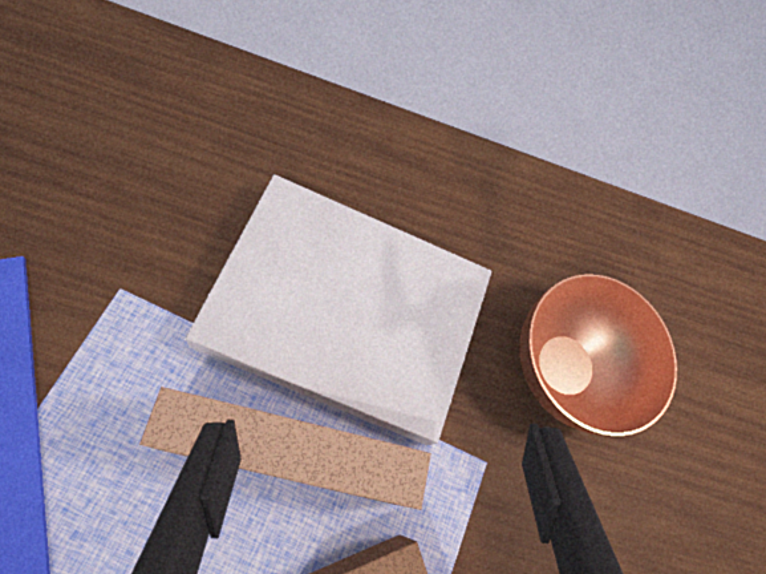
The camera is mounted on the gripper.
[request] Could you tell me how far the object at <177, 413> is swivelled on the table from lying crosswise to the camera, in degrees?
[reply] 13
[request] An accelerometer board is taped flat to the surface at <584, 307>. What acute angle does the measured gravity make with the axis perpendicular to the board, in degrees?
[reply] 50
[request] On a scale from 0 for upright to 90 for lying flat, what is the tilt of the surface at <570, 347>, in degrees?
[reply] 89
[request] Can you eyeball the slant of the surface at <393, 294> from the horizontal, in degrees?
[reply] 0
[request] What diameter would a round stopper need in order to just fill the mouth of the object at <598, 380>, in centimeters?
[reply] 13.6
